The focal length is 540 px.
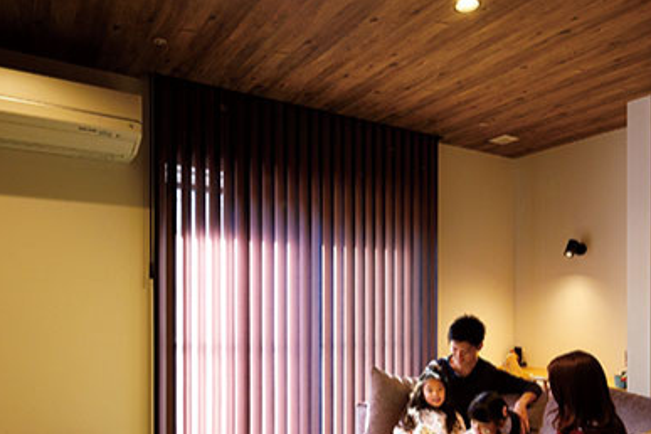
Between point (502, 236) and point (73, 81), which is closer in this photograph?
point (73, 81)

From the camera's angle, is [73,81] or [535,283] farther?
[535,283]

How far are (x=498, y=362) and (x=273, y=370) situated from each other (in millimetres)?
2321

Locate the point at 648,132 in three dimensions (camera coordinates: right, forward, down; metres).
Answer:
(2.12, 3.58, -0.53)

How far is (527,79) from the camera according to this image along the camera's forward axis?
3.41m

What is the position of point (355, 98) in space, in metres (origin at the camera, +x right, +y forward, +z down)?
(0.22, 3.80, -0.76)

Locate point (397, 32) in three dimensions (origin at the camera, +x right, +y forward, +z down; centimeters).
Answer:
(37, 289, -90)

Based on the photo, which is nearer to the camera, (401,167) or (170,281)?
(170,281)

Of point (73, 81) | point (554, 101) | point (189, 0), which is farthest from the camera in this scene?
point (554, 101)

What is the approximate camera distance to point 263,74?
11.3 feet

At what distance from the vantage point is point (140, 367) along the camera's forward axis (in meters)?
3.25

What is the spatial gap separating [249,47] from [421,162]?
189 cm

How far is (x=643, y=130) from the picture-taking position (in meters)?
3.62

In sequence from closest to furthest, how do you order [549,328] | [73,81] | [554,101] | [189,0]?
[189,0], [73,81], [554,101], [549,328]

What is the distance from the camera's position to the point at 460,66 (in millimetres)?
3254

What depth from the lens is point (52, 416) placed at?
117 inches

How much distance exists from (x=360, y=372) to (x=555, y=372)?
1.93 meters

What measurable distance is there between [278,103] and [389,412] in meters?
2.20

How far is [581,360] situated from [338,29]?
1939mm

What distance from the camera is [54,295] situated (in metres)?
3.11

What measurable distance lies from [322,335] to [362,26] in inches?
78.9

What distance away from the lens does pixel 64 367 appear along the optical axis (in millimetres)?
3064

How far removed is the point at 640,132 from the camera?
3.63 metres
